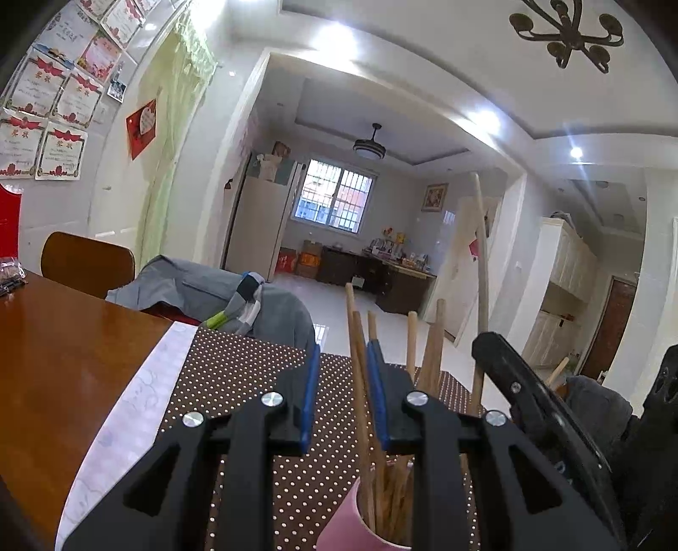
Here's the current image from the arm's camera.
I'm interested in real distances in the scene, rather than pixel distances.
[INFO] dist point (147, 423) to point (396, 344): 265 centimeters
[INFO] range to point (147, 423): 21 centimeters
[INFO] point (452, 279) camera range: 367 centimeters
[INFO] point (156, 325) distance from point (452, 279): 384 centimeters
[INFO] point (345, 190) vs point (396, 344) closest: Point (396, 344)
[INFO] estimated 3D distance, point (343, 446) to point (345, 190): 488 centimeters
